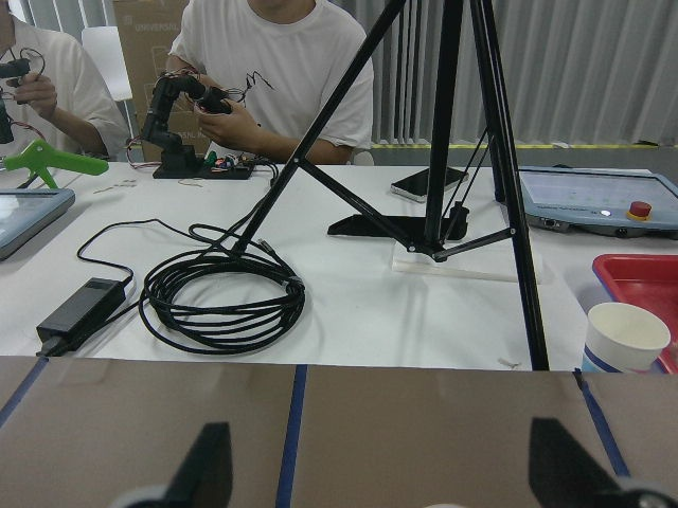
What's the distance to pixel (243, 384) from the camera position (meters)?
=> 0.425 m
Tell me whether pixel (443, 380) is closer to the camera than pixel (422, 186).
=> Yes
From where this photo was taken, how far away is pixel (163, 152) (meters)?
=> 1.016 m
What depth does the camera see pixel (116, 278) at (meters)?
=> 0.702 m
